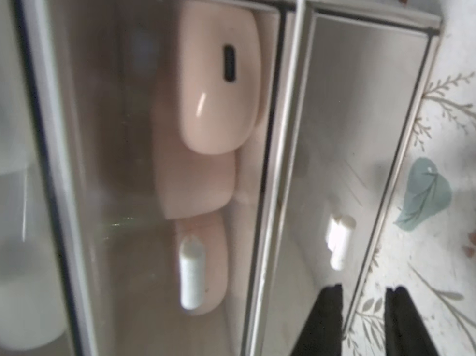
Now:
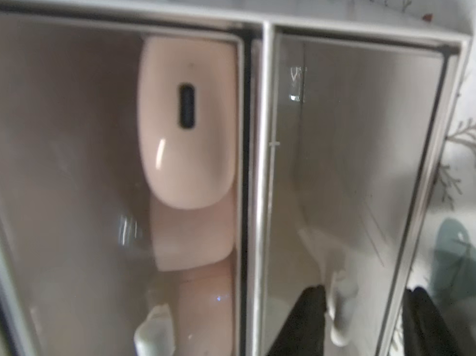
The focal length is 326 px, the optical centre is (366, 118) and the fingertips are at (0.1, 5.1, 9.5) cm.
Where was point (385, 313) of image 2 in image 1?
[370, 241]
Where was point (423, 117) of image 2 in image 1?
[409, 84]
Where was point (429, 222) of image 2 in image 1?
[405, 164]
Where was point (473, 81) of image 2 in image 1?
[443, 52]
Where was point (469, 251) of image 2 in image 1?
[436, 179]
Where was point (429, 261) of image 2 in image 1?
[402, 194]
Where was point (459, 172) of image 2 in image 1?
[429, 122]
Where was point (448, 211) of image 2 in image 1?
[419, 152]
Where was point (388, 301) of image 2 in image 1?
[372, 233]
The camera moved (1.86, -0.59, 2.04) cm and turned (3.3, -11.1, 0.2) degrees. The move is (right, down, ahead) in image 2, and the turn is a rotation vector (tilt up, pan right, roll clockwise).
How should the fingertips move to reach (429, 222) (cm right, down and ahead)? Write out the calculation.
Match in image 1: (405, 164)
Lens distortion: small
Corrected for the turn = (405, 164) rotated by (-3.3, 11.1, -0.2) degrees = (472, 186)
Disparity in x = 472 - 429 = 43 px
Pixels from centre = 472 - 366 = 106 px
Depth = (focal length × move right - pixels from centre × move ahead) / disparity = (326 × 1.86 - 106 × 2.04) / 43 = (606.36 - 216.24) / 43 = 390.12 / 43 = 9.1 cm
Right of the camera ≈ 1.8 cm
Down from the camera ≈ 2.7 cm
Offset = (right, down, depth) - fingertips = (1.8, 2.7, 9.1) - (0.1, 5.1, 9.5) = (1.7, -2.4, -0.4) cm
If I closed now, would that point be between the fingertips? no
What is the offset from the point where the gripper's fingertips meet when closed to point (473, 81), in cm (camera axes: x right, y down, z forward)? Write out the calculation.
Match in image 1: (443, 52)
Lens distortion: small
Corrected for the turn = (443, 52) rotated by (-3.3, 11.1, -0.2) degrees = (512, 67)
Disparity in x = 512 - 473 = 39 px
Pixels from centre = 512 - 366 = 146 px
Depth = (focal length × move right - pixels from centre × move ahead) / disparity = (326 × 1.86 - 146 × 2.04) / 39 = (606.36 - 297.84) / 39 = 308.52 / 39 = 7.9 cm
Right of the camera = (x - centre x) × depth / focal length = (473 - 366) × 7.9 / 326 = 2.6 cm
Down from the camera = (y - centre y) × depth / focal length = (81 - 118) × 7.9 / 326 = -0.9 cm
Offset = (right, down, depth) - fingertips = (2.6, -0.9, 7.9) - (0.1, 5.1, 9.5) = (2.5, -6.0, -1.6) cm
If I closed now, would that point be between the fingertips? no
